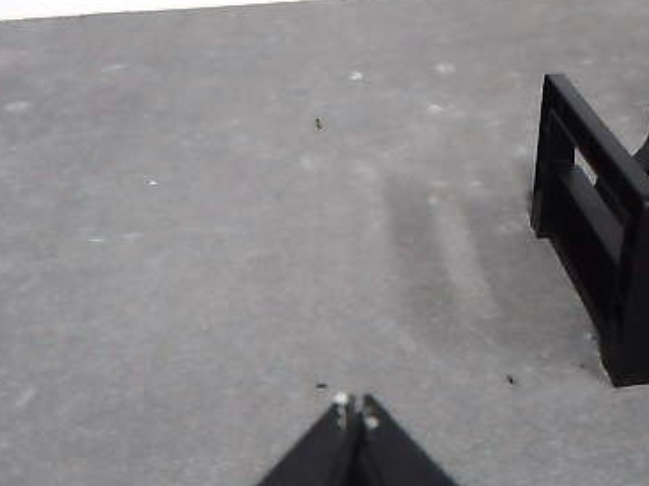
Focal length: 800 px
From where the picture was taken, the point at [641, 18] is about 64.5 cm away.
The camera is separated from the point at [568, 169] by 36.4 cm.
In the comparison between the point at [195, 215] and the point at [408, 73], the closer to the camera is the point at [195, 215].
The distance between the camera and the point at [167, 462] comes out to 28.3 cm.
The direct distance between the point at [195, 215] and the point at [568, 169] works out to 19.1 cm.
Seen from the camera, the point at [135, 109] lies at a depth of 56.0 cm.
distance from the point at [353, 323] to the point at [135, 109] is roughly 28.9 cm
From the viewpoint of this photo, the point at [353, 323] is 34.1 cm away.
